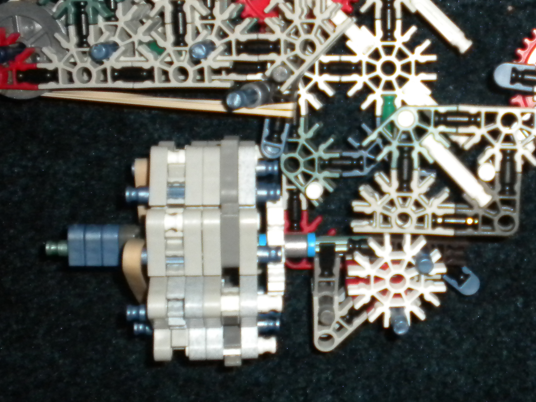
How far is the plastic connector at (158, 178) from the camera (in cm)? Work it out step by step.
Endpoints: (161, 143), (159, 206)
Real size ≈ 2.3 cm
Size in pixels = sqrt((161 - 159)^2 + (206 - 143)^2) = 63 px
Focal length ≈ 940 px
Depth = focal length * real size / size in pixels = 940 * 2.3 / 63 = 34.3 cm
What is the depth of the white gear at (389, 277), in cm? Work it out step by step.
Endpoints: (346, 287), (446, 287)
Real size ≈ 3.8 cm
Size in pixels = 446 - 346 = 100 px
Depth = focal length * real size / size in pixels = 940 * 3.8 / 100 = 35.7 cm
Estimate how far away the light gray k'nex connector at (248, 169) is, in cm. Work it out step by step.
Endpoints: (248, 141), (247, 205)
Real size ≈ 2.3 cm
Size in pixels = sqrt((248 - 247)^2 + (205 - 141)^2) = 64 px
Depth = focal length * real size / size in pixels = 940 * 2.3 / 64 = 33.8 cm
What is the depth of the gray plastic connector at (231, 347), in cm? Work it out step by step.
Endpoints: (231, 323), (233, 366)
Real size ≈ 1.6 cm
Size in pixels = sqrt((233 - 231)^2 + (366 - 323)^2) = 43 px
Depth = focal length * real size / size in pixels = 940 * 1.6 / 43 = 35.0 cm
